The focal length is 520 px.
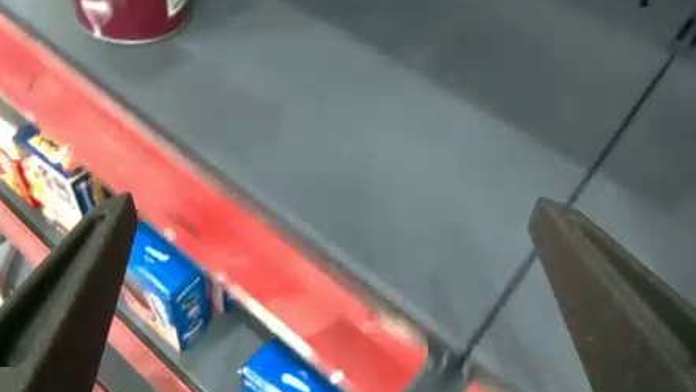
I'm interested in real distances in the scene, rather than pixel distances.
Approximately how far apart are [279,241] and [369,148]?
0.236 feet

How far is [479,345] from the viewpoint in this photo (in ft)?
0.67

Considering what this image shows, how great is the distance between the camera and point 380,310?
206 millimetres

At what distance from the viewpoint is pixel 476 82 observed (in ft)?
1.01

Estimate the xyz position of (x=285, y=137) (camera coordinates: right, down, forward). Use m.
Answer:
(-0.032, -0.029, 0.258)

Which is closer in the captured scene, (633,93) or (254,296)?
(254,296)

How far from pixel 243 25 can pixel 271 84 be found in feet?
0.18

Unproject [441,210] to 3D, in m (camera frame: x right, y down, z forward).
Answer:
(0.043, 0.007, 0.245)

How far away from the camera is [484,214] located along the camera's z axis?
247 mm

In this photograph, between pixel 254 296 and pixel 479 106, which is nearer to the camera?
pixel 254 296

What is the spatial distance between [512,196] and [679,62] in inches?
6.90

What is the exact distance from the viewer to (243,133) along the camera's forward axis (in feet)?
0.84

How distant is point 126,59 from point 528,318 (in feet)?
0.79

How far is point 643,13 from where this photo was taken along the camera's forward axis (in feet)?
1.19

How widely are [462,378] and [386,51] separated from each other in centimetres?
19.4

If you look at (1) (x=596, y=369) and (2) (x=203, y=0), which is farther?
(2) (x=203, y=0)

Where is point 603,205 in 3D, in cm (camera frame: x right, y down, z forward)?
(12.3, 0.5, 26.2)

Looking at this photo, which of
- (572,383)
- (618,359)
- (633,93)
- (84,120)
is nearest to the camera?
(618,359)

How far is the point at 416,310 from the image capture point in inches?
8.24

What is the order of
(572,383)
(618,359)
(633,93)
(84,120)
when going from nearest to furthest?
(618,359), (572,383), (84,120), (633,93)

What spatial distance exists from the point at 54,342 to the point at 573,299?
97mm

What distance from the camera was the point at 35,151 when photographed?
0.54m

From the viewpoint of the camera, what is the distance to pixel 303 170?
0.25m
